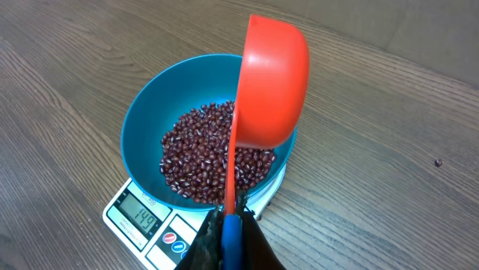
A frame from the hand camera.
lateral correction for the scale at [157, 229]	left: 0.090m
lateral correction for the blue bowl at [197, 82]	left: 0.050m
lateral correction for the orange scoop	right: 0.016m
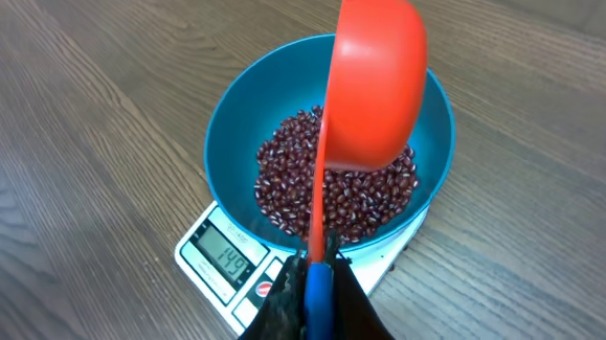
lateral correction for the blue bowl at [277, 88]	left: 0.043m
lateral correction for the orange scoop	right: 0.016m
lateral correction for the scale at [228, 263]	left: 0.084m
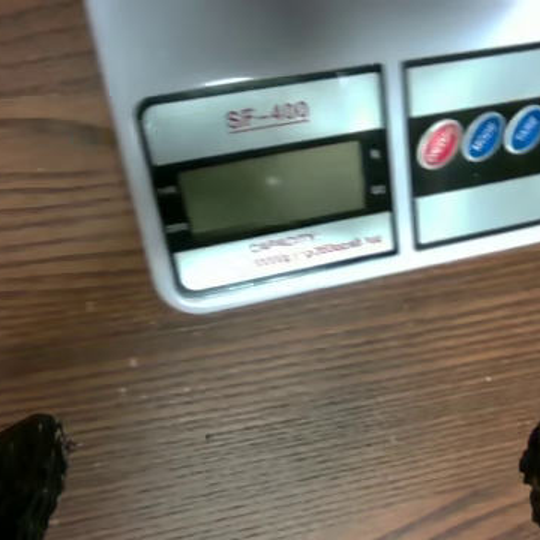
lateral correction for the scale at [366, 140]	right: 0.019m
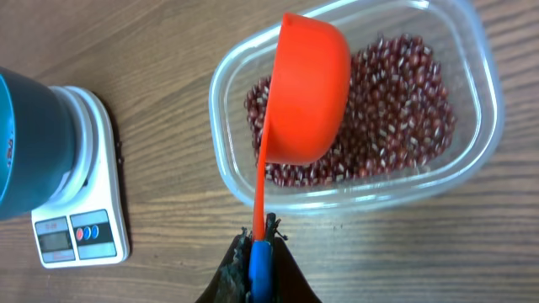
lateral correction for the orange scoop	right: 0.016m
